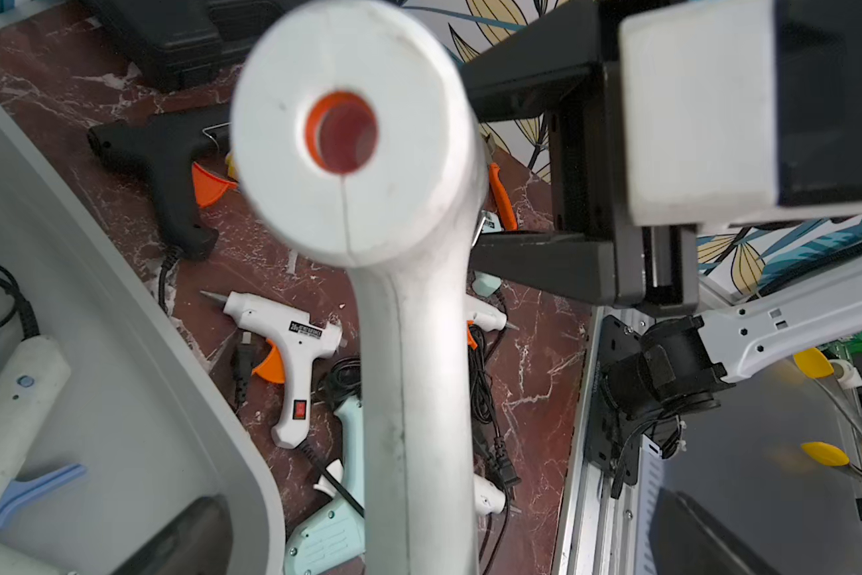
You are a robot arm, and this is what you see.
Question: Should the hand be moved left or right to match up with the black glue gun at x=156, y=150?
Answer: Left

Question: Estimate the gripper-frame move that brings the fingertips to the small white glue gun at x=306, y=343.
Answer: 12.1 cm left, 15.7 cm down, 26.6 cm forward

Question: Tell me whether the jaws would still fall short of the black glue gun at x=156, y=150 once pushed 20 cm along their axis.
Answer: Yep

